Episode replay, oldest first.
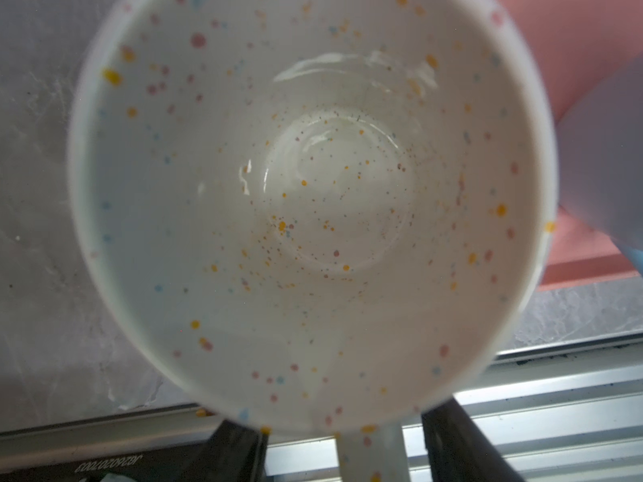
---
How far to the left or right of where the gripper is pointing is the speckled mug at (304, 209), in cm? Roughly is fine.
2 cm left

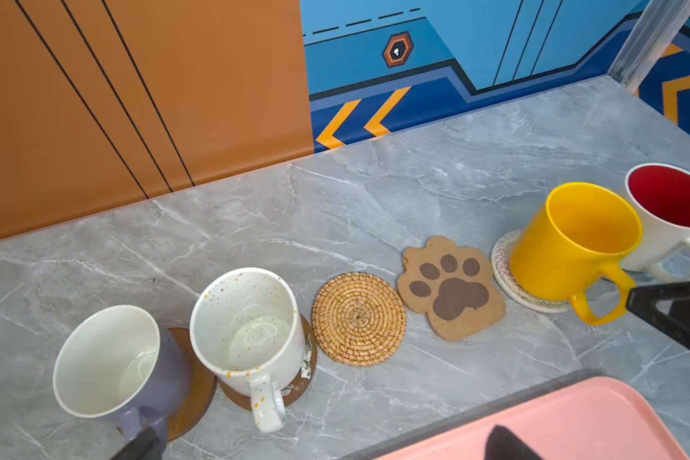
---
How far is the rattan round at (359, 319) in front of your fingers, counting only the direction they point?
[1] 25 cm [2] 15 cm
[1]

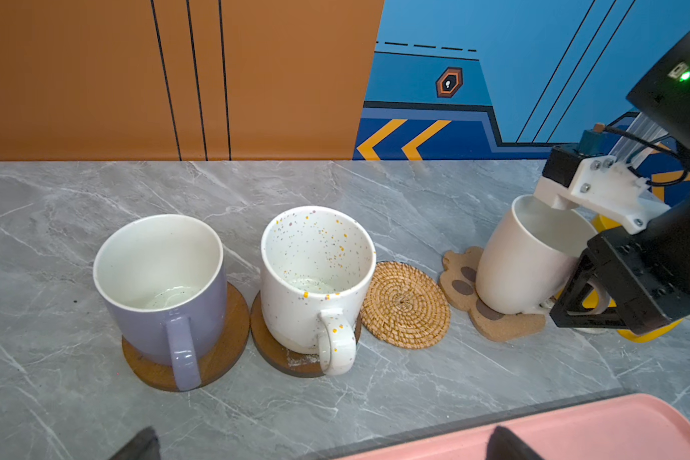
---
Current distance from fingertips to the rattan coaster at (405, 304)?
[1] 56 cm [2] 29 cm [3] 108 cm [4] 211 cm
[2]

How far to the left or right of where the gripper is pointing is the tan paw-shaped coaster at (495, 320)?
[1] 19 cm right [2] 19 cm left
[1]

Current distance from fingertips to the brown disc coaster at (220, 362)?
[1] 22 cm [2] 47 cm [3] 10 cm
[1]

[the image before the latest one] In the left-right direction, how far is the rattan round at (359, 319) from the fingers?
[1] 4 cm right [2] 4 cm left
[1]

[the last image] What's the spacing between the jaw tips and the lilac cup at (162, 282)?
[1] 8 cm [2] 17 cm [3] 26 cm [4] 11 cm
[3]

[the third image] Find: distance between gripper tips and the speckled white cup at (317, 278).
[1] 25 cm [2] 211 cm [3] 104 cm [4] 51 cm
[1]

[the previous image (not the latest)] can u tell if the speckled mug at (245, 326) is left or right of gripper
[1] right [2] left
[2]

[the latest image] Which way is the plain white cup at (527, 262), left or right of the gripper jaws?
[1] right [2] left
[1]

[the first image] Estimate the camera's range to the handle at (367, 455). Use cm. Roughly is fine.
7 cm

